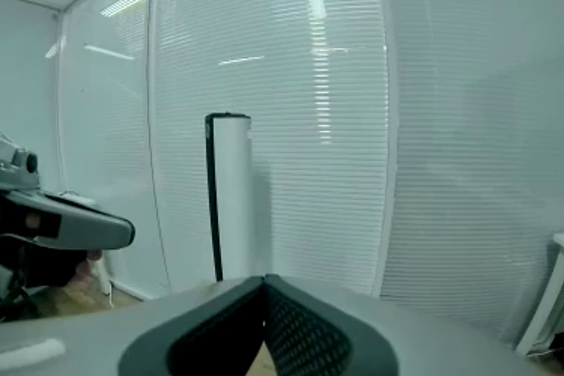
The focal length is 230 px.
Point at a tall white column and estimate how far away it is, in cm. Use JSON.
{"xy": [230, 194], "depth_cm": 72.0}
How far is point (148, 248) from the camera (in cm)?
130.9
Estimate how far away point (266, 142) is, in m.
0.964
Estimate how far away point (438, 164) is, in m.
0.747
